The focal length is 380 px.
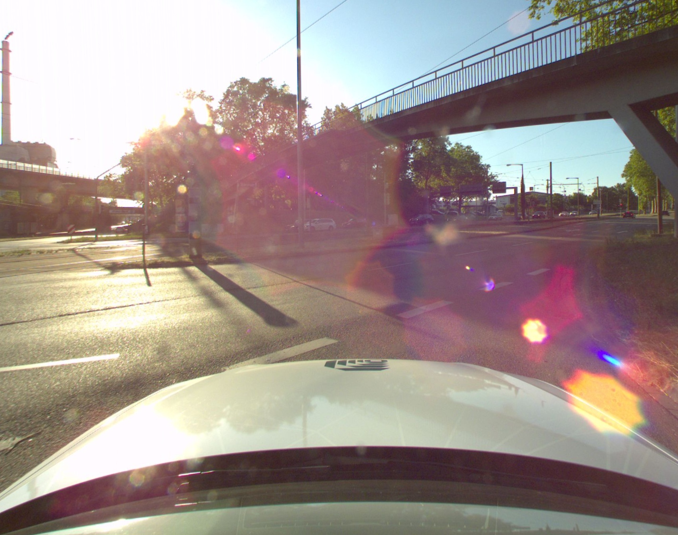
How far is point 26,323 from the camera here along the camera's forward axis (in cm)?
583

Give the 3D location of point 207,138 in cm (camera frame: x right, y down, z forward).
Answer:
(-1874, -1832, 5357)

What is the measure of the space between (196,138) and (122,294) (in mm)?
52275

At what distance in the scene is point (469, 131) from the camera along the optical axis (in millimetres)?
16867

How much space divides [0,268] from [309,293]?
10.5 m

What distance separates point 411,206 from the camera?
75.6 metres

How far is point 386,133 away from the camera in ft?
67.0

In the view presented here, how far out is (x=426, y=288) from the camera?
8.28m

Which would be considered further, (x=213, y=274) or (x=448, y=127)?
(x=448, y=127)

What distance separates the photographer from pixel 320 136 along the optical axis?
2303 cm

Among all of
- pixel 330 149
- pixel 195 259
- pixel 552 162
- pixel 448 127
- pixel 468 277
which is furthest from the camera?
pixel 552 162

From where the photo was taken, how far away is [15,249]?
672 inches

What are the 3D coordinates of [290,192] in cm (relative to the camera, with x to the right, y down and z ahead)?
(-959, -1504, 7640)

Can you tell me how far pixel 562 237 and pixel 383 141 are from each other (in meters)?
13.4

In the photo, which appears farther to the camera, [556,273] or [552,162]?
[552,162]

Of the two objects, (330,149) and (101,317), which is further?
(330,149)

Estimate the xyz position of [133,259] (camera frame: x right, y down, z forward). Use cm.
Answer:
(-733, -32, 1408)

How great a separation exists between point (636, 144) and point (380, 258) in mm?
8355

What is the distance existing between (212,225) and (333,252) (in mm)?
39773

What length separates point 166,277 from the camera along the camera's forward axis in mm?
10131

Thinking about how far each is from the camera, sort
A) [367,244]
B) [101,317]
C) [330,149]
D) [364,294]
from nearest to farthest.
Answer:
1. [101,317]
2. [364,294]
3. [367,244]
4. [330,149]

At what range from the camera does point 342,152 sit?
26.7 meters

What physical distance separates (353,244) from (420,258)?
540 centimetres
